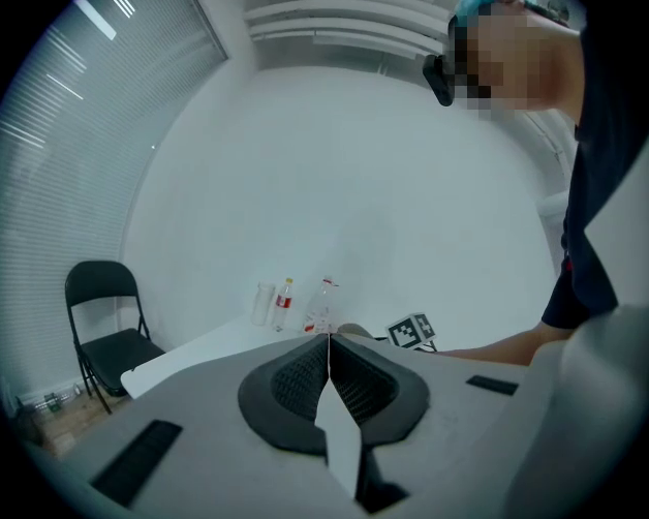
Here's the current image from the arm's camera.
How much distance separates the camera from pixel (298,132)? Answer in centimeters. The camera is 75.3cm from pixel (298,132).
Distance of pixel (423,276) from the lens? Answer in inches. Estimated at 26.4in.
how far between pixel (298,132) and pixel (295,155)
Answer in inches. ~6.9in
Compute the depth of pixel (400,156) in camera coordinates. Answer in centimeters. That's 70.7cm.
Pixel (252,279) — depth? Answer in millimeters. Depth: 716mm.
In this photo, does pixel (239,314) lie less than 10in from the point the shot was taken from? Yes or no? No.
